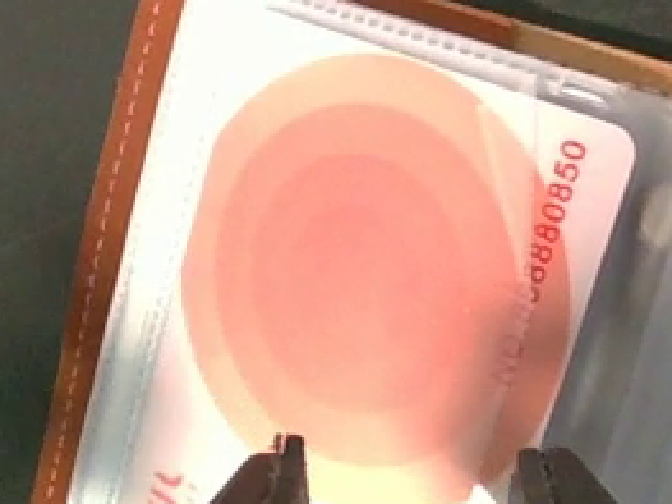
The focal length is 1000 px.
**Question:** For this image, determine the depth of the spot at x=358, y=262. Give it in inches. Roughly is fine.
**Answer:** 5 in

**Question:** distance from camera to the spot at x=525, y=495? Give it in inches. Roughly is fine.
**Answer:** 4 in

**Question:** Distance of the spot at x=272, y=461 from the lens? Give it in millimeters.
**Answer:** 93 mm

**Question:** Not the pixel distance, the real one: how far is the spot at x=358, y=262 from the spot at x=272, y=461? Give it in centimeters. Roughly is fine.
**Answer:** 3 cm

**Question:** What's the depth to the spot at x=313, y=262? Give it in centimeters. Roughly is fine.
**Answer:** 12 cm

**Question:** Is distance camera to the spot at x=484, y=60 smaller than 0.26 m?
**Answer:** Yes

